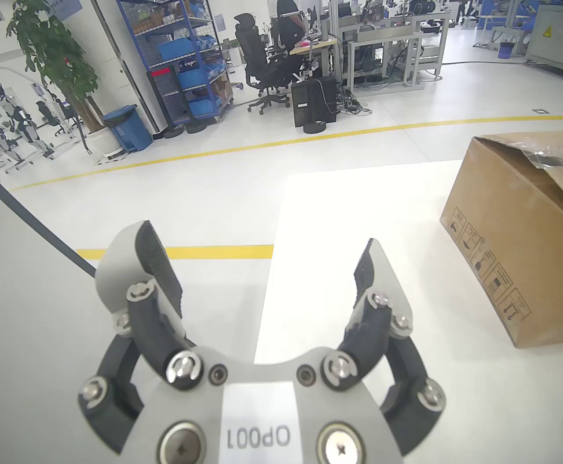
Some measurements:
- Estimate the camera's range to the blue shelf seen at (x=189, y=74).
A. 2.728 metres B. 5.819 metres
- A
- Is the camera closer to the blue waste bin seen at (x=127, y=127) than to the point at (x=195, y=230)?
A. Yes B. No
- B
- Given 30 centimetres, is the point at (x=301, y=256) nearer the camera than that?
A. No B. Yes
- A
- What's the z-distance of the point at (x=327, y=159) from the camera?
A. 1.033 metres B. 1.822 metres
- B
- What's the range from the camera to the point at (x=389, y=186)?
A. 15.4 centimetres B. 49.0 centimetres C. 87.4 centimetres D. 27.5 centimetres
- B
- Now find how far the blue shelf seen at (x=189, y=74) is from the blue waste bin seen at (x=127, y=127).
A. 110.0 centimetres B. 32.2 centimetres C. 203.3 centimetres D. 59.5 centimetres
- A
